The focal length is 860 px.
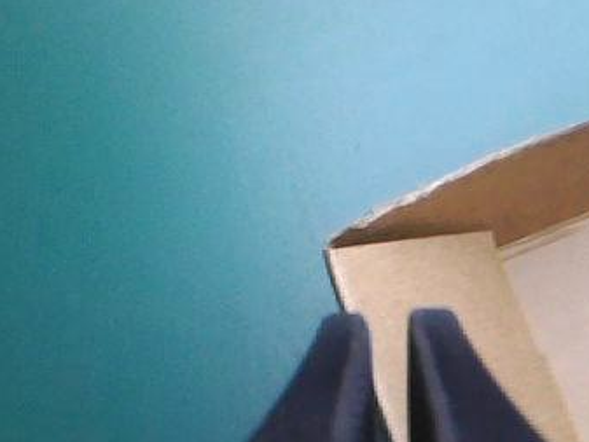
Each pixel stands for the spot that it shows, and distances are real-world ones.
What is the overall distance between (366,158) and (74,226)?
16.2 cm

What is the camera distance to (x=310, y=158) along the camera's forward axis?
48.5 centimetres

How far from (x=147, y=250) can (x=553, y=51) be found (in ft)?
0.838

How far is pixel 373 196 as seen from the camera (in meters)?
0.473

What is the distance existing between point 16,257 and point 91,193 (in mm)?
50

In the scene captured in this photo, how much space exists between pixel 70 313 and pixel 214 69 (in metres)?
0.158

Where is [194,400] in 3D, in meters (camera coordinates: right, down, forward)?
(-0.049, 0.090, 0.451)

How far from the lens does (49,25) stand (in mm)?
530

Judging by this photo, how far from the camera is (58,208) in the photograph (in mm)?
490

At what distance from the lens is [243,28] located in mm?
517

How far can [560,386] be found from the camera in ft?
1.387

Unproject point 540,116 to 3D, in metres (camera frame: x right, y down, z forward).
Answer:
(0.139, -0.059, 0.474)

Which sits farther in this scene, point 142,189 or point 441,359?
point 142,189

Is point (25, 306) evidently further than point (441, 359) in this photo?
Yes

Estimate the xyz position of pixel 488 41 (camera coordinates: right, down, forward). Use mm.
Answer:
(114, -106, 494)

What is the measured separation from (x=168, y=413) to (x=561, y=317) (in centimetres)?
20.3

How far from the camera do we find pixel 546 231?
0.443 meters

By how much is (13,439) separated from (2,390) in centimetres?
2.5

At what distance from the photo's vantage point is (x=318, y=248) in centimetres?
46.7

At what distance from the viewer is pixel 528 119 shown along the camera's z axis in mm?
474
